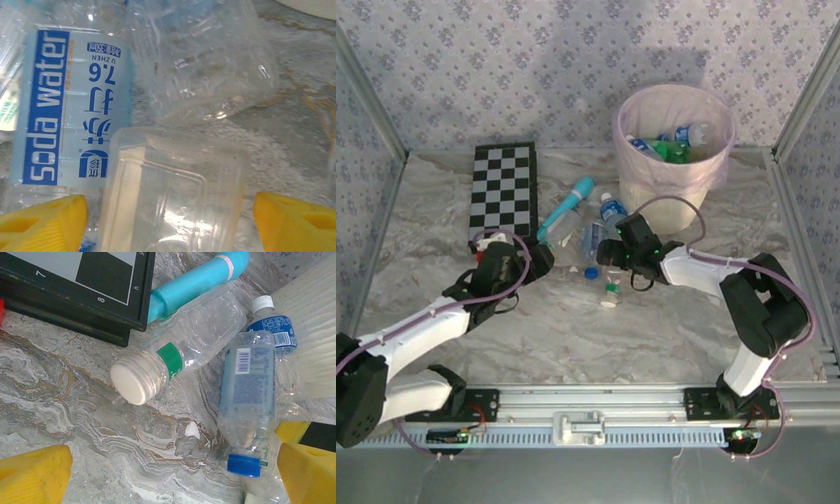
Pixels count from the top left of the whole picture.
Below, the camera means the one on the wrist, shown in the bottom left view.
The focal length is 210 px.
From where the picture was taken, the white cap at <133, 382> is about 15.1 cm away.
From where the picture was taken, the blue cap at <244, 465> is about 20.1 cm away.
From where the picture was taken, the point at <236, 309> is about 22.5 cm away.
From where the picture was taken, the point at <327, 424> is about 18.2 cm away.
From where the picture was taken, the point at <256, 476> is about 20.0 cm away.
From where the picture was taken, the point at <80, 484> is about 15.4 cm away.
